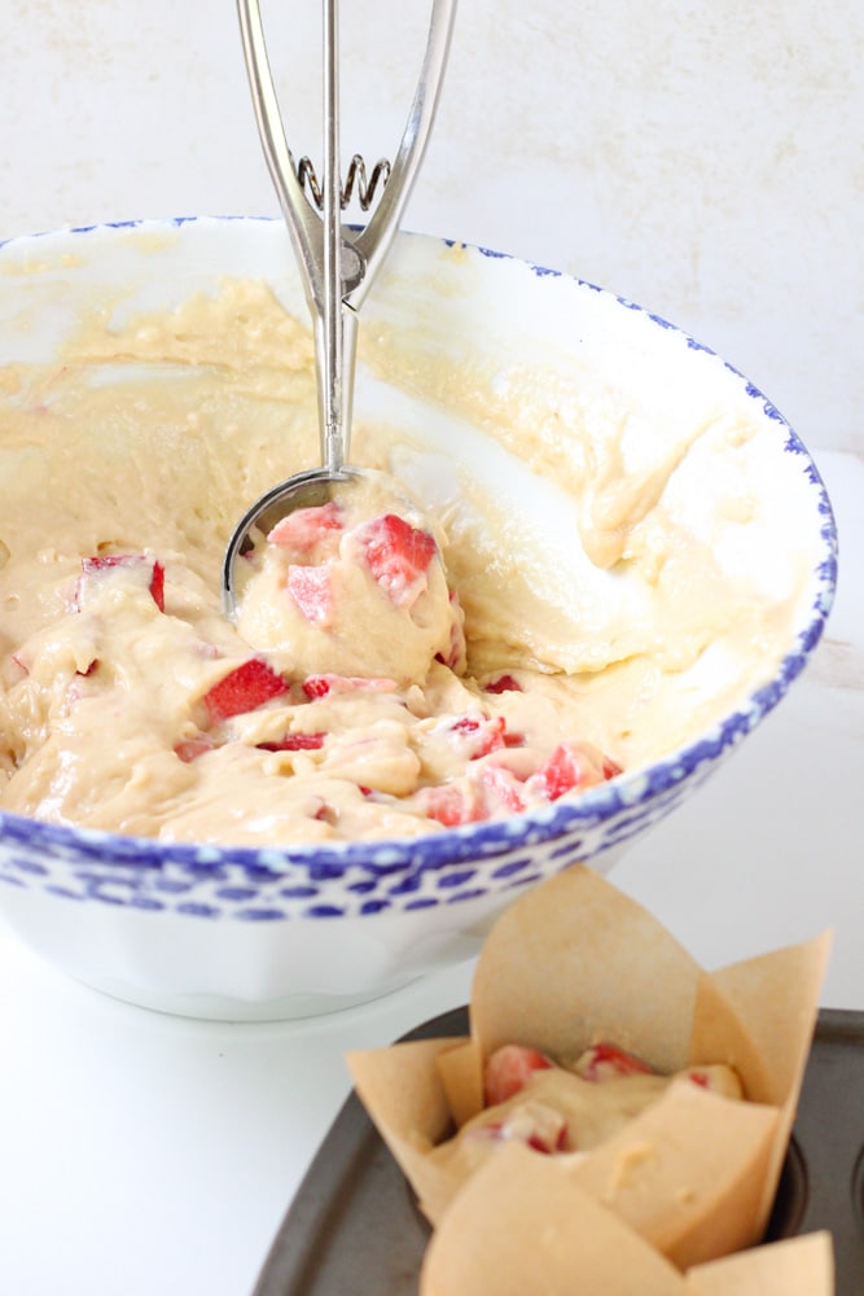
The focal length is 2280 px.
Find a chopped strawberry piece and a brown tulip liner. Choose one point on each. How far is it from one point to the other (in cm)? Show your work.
Chopped strawberry piece: at (525, 1135), depth ≈ 45.7 cm
Brown tulip liner: at (656, 1152), depth ≈ 43.5 cm
Gap in the image plane ≈ 2.4 cm
Depth gap = 45.7 − 43.5 = 2.2 cm
Distance = √(gap in the image plane² + depth gap²) = √(2.4² + 2.2²) = 3.3 cm
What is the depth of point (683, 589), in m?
0.62
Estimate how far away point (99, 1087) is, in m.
0.55
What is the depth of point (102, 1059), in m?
0.56
